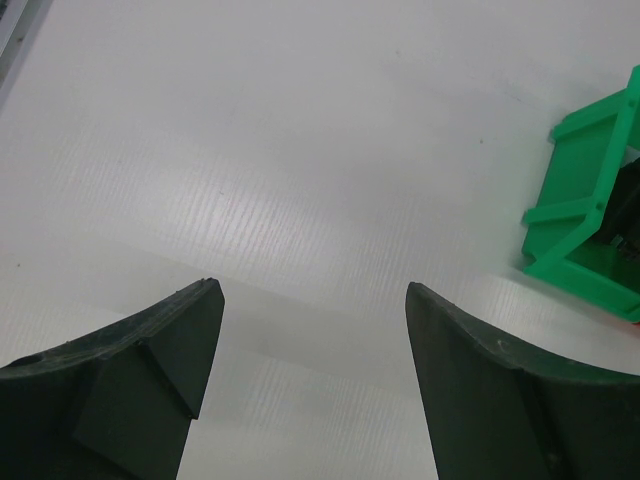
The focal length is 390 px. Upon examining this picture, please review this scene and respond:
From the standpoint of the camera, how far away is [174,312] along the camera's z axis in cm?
10.7

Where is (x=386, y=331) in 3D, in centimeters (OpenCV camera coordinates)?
(5.8, 7.8, 33.1)

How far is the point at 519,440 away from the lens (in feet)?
0.204

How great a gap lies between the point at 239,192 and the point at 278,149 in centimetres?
4.8

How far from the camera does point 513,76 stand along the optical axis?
371 mm

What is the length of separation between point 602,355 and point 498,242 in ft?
0.497

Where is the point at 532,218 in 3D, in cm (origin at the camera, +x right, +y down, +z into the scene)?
(19.2, -1.8, 34.9)

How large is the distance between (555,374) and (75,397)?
7.9cm

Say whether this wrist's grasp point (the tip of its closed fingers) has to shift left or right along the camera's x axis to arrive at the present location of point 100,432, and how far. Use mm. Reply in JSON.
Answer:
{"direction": "left", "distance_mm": 35}

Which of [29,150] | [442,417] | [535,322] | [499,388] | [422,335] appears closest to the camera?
[499,388]

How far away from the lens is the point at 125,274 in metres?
0.298

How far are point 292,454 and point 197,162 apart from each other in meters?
0.243

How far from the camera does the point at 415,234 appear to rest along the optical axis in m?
0.342

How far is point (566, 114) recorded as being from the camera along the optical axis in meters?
0.378

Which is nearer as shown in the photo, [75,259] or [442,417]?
[442,417]

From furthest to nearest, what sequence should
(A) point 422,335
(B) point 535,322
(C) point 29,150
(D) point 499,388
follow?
1. (B) point 535,322
2. (C) point 29,150
3. (A) point 422,335
4. (D) point 499,388

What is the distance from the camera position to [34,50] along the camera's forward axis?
0.298m

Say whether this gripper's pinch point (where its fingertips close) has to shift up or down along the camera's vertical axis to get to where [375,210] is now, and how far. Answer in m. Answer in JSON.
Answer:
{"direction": "up", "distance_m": 0.040}

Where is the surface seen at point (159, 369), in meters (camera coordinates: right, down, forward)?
(-0.038, 0.032, 0.096)

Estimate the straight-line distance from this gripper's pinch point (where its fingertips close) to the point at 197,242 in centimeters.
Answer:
18.2

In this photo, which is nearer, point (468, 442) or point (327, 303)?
point (468, 442)

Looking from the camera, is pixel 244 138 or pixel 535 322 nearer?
pixel 244 138

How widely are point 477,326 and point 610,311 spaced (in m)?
0.328

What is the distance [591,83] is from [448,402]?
0.423 m

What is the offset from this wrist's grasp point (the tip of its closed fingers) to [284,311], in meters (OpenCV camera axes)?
(-0.022, 0.042, 0.167)

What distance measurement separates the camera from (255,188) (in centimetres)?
31.9

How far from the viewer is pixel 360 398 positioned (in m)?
0.323
